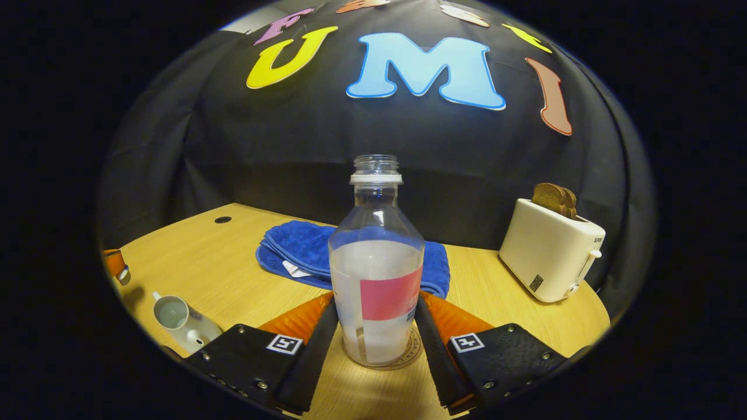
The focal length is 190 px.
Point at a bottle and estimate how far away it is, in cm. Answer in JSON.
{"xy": [377, 244], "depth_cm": 8.5}
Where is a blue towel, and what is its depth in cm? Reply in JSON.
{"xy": [294, 242], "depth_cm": 25.9}
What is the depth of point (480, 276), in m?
0.246
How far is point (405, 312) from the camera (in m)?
0.092
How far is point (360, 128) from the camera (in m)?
0.316
